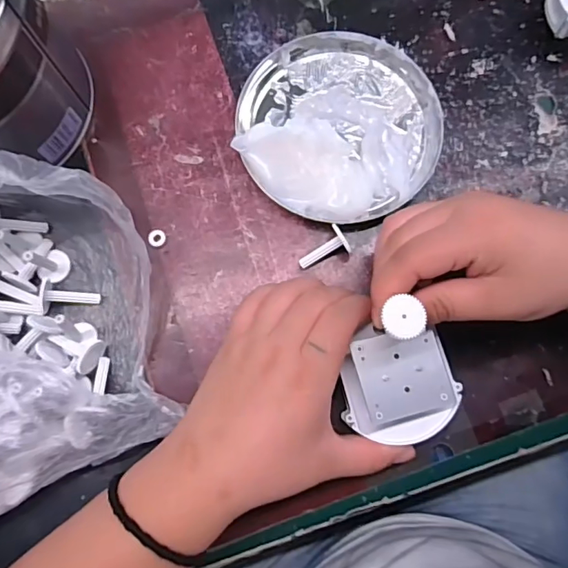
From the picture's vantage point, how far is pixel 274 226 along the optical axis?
30.7 cm

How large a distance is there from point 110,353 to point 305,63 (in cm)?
22.5

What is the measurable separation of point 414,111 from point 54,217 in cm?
24.1

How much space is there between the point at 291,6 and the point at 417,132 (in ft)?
0.416

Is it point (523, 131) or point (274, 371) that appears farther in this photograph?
point (523, 131)

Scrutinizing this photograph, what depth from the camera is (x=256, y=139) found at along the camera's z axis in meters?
0.293

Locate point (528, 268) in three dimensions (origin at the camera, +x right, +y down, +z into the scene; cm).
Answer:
(10.8, -0.7, 21.3)

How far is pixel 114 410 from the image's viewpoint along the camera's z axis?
0.269 m

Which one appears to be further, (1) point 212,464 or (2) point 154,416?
(2) point 154,416

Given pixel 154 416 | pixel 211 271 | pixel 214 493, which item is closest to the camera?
pixel 214 493

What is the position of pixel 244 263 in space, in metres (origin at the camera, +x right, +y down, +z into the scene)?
(-0.024, -0.013, 0.303)

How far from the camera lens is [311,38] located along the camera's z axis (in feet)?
1.060

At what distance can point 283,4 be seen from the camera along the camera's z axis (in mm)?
335

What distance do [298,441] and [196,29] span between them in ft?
0.904

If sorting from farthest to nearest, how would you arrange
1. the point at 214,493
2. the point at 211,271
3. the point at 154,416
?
the point at 211,271 > the point at 154,416 > the point at 214,493

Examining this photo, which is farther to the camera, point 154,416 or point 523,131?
point 523,131

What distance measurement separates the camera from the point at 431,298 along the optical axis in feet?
0.774

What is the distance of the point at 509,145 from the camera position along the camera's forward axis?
315mm

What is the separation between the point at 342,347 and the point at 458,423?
3.85 inches

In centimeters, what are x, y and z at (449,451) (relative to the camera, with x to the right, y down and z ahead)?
(9.5, 9.6, 28.2)

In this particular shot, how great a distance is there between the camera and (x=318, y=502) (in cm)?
28.0

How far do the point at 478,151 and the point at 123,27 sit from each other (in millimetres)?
254

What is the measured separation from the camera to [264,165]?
11.63 inches
